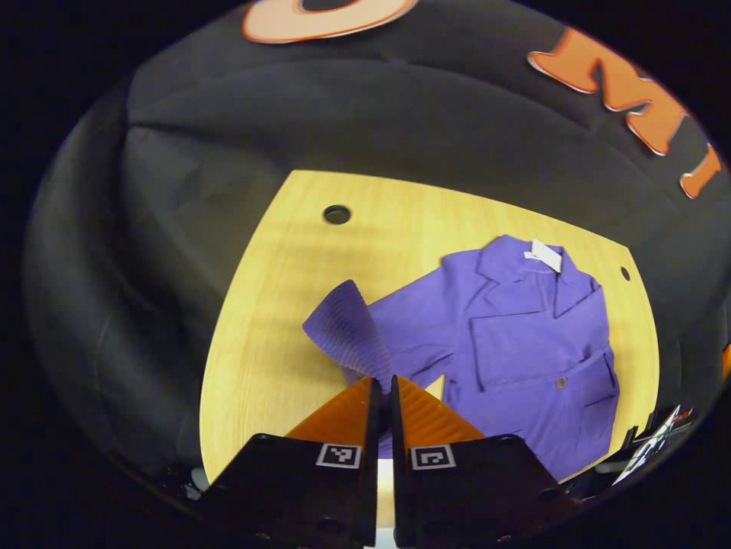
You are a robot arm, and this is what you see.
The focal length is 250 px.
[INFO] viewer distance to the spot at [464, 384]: 30.1 centimetres
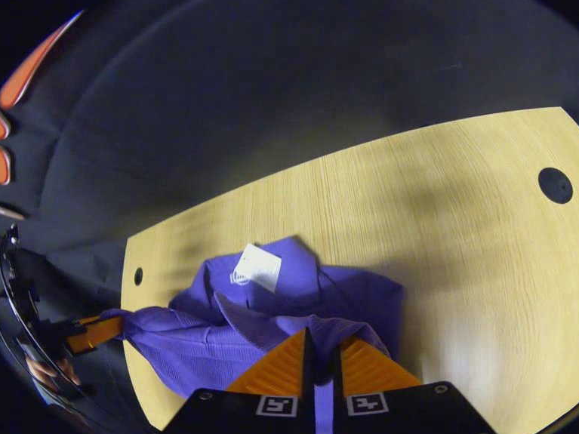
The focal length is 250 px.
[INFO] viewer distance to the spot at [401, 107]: 24.7 centimetres
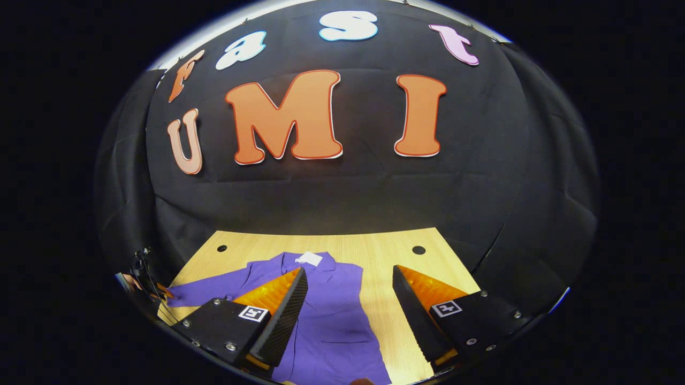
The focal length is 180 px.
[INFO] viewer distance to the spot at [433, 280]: 10.4 centimetres
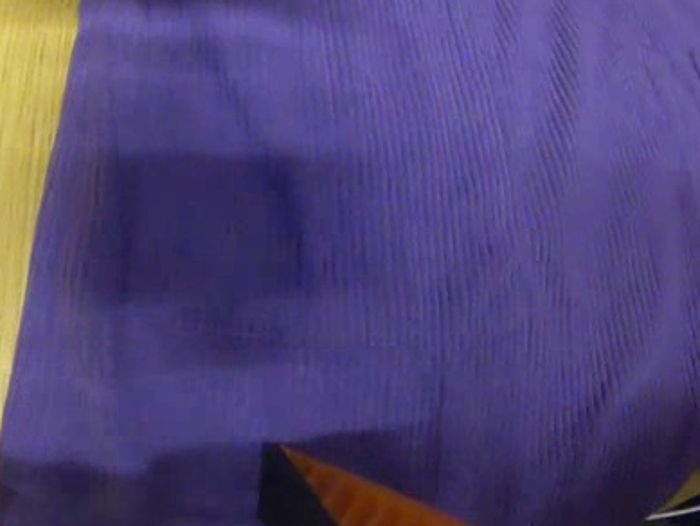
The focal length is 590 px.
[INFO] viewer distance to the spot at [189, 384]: 13.8 centimetres
